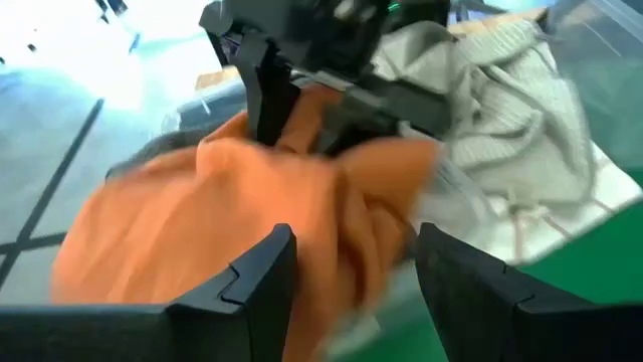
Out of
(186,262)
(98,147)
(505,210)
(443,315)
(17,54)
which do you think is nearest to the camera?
(443,315)

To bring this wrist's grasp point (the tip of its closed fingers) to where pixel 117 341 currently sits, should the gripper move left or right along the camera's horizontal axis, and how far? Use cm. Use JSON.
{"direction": "left", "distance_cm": 3.4}

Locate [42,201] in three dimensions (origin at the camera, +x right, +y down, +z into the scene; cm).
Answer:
(-148.2, 9.1, 168.9)

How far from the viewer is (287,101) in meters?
0.23

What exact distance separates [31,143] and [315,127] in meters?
2.64

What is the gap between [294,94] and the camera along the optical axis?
9.33 inches

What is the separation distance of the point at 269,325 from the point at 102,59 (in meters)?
3.44

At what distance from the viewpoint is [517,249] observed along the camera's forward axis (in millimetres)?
311

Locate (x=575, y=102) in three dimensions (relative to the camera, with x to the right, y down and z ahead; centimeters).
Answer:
(25.1, -8.2, 32.2)

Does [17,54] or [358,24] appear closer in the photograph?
[358,24]

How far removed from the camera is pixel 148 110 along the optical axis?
6.991 ft

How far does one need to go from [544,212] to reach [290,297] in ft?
1.09

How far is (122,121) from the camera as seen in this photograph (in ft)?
6.85

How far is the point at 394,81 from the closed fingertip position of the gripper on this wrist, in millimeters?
103

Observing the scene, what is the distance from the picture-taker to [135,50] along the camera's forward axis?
278.2 centimetres

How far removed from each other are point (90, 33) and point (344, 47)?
13.274 ft

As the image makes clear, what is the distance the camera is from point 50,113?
2278 millimetres

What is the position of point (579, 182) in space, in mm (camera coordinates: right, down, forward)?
(252, -2, 318)

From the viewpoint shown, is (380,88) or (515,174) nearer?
(380,88)

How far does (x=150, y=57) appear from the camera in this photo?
2.65 meters

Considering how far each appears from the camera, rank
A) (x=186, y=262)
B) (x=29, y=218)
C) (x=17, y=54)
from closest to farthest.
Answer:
(x=186, y=262), (x=29, y=218), (x=17, y=54)

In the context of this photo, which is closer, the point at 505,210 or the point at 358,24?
the point at 358,24

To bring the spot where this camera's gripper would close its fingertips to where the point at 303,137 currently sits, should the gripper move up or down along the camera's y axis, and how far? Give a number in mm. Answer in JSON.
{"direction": "up", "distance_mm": 51}

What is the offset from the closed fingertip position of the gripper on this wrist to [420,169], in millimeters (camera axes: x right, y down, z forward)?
(38, -27, 54)

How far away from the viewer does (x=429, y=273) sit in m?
0.09

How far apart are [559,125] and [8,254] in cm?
207.9

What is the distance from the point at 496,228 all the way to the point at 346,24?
0.26 metres
